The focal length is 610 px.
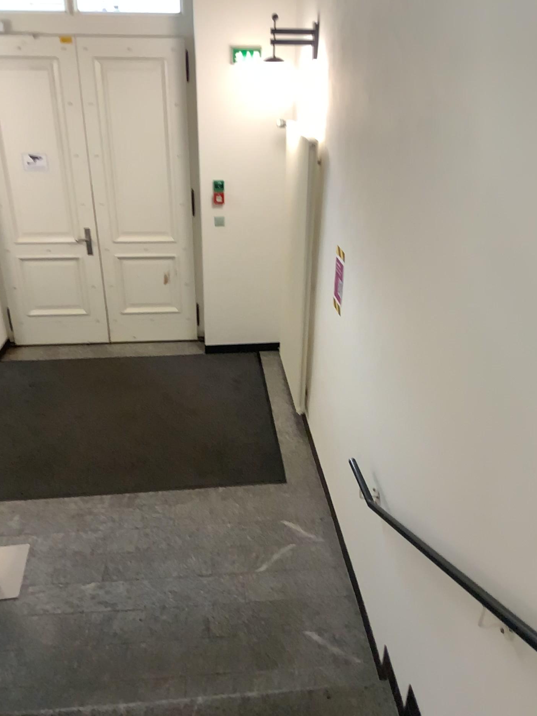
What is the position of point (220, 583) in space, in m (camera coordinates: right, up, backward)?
(-0.27, -1.26, -3.41)

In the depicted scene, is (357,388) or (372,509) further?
(357,388)

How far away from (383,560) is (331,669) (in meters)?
0.57

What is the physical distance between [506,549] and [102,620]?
7.56ft

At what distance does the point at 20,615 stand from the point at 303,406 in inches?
98.1

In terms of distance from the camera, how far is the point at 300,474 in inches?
167

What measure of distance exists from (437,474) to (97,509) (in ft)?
8.35

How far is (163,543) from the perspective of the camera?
3.68 metres

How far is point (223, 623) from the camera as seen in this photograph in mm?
3172

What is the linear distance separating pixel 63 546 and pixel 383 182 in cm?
274

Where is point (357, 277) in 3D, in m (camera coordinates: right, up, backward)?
(0.47, 0.42, -3.18)

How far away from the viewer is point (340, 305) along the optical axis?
3560mm

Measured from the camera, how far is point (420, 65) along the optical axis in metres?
2.16

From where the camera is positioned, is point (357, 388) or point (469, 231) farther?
point (357, 388)

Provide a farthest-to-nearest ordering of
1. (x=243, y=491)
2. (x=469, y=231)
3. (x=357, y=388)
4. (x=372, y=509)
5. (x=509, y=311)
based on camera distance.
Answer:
(x=243, y=491) > (x=357, y=388) > (x=372, y=509) > (x=469, y=231) > (x=509, y=311)

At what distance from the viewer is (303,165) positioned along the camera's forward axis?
4155 millimetres

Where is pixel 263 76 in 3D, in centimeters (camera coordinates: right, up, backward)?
(-3, 186, -399)

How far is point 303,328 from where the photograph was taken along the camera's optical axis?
14.9 ft

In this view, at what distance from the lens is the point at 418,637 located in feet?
7.89

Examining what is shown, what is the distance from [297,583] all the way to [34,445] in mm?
2297

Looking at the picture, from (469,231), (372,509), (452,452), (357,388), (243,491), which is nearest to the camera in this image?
(469,231)

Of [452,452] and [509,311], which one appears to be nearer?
[509,311]

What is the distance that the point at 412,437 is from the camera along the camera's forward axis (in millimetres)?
2406
